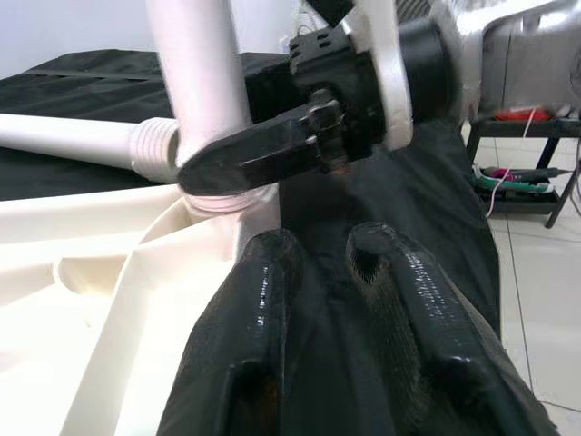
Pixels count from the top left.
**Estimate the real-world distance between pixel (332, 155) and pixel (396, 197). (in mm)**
about 114 mm

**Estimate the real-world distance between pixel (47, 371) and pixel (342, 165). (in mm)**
about 147 mm

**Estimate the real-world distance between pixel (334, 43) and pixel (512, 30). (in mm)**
about 67 mm

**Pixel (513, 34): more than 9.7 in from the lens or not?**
nope

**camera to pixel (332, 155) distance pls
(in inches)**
about 5.7 in

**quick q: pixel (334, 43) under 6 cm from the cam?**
nope

